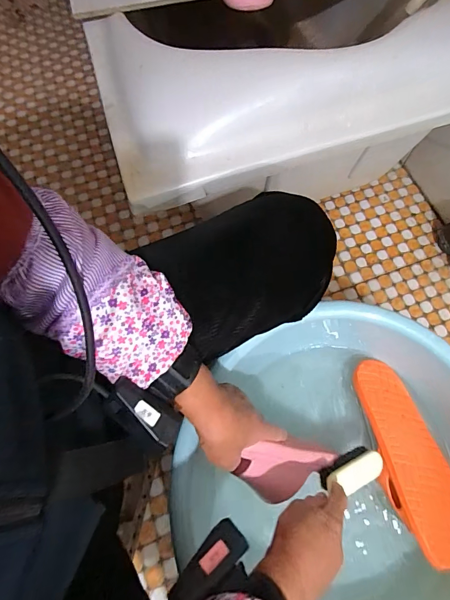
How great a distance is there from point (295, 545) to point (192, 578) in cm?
9.4

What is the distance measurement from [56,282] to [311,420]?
18.32 inches

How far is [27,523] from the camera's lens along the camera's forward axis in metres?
0.21

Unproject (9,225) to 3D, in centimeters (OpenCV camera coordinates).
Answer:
(-13.7, -5.1, 24.5)

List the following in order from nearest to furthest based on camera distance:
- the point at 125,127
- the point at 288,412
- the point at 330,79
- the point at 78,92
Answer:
the point at 78,92, the point at 330,79, the point at 125,127, the point at 288,412

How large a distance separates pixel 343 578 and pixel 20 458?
547 mm

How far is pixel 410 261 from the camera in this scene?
2.829 ft

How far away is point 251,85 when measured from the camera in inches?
17.73

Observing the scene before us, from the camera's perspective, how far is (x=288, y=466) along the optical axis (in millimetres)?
493

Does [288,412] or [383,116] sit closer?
[383,116]

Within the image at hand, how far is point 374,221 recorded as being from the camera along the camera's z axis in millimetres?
905

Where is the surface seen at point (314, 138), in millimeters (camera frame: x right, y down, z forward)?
(125, -226, 464)

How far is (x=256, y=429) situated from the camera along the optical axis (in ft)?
1.47

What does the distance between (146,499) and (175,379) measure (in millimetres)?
448

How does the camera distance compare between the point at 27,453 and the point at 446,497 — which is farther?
the point at 446,497

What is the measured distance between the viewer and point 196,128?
1.535 ft

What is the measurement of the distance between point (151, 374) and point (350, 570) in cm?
45.1

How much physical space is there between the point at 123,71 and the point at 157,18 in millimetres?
225

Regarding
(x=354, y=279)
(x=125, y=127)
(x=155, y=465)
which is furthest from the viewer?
(x=354, y=279)

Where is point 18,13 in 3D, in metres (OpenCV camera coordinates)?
(-0.723, -1.013, 1.202)

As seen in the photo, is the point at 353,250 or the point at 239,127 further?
the point at 353,250

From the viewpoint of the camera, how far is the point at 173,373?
1.206 ft

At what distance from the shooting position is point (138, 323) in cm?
34.1
